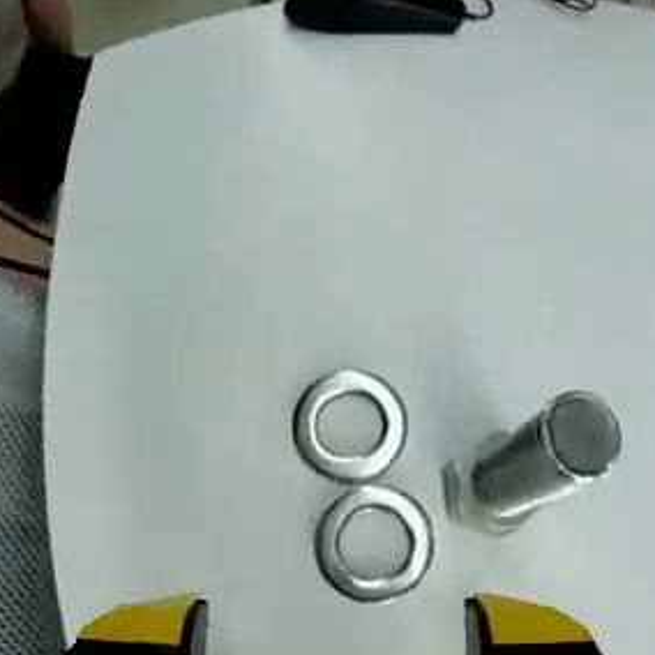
What's the actual width across the washer at (349, 384)? Tell me briefly. 3.6 cm or so.
Checking: how far is the washer at (349, 384) from my camera right now? Tell me briefly. The washer at (349, 384) sits about 16.2 cm away.
